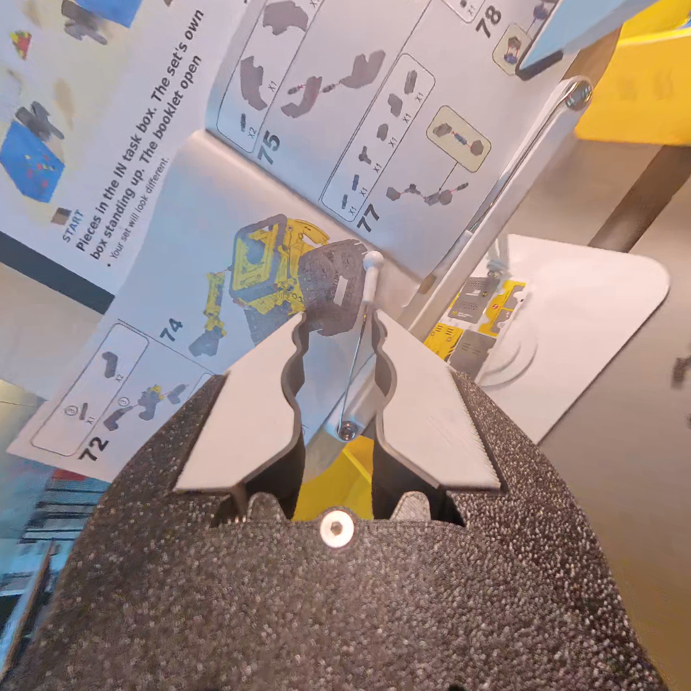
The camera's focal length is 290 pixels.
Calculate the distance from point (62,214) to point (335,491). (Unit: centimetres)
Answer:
Roughly 33.0 centimeters
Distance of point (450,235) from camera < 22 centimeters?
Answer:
Yes
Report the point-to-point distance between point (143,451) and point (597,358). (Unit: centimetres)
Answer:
Roughly 28.5 centimeters
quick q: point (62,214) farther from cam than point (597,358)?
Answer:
No
